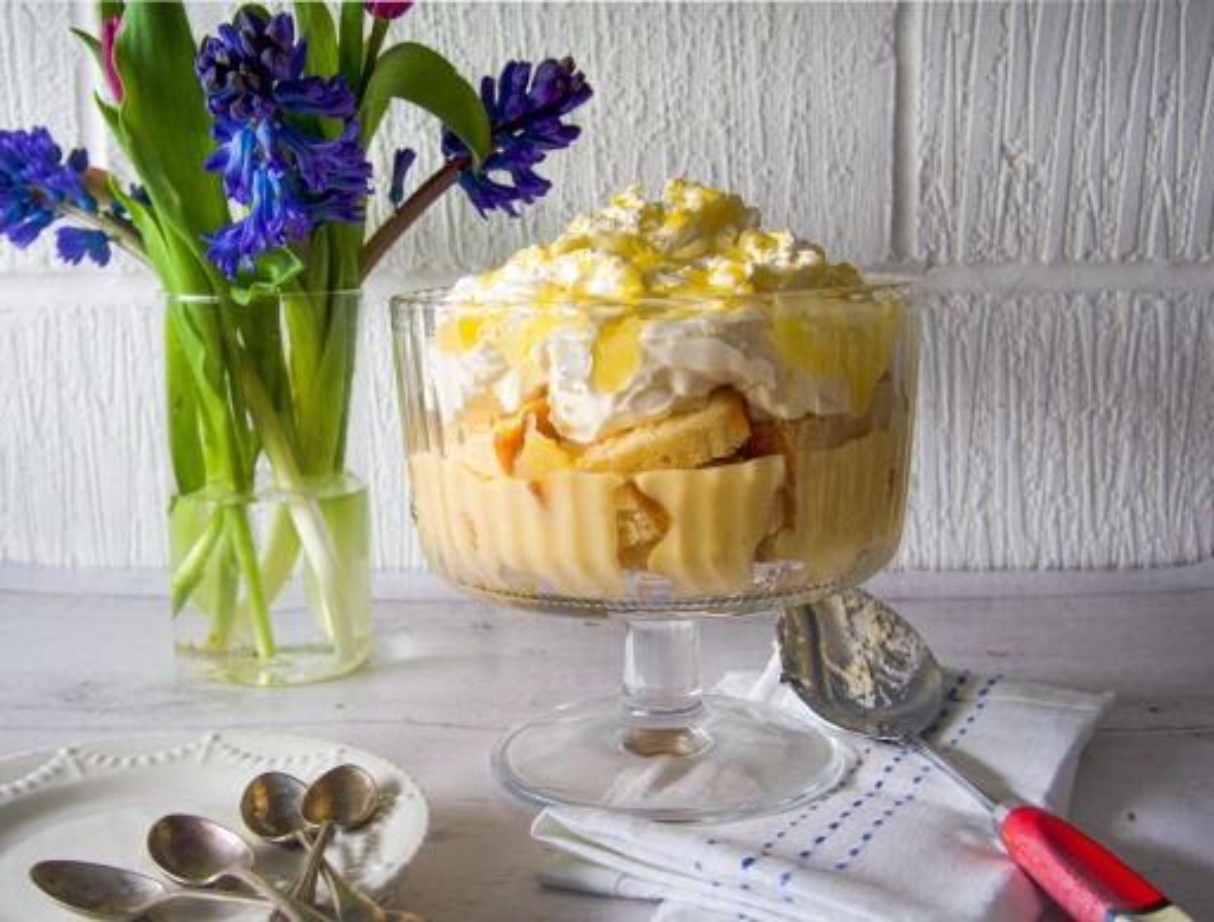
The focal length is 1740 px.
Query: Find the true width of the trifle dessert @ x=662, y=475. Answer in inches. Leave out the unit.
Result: 8.7
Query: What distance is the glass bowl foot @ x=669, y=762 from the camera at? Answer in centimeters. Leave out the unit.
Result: 65.8
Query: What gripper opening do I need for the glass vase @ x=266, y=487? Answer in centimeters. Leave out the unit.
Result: 8.8
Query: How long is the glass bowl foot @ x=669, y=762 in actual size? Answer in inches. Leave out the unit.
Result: 5.2
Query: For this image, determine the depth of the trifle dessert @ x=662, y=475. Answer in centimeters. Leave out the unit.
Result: 58.8
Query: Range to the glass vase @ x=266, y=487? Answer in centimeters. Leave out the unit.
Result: 78.6
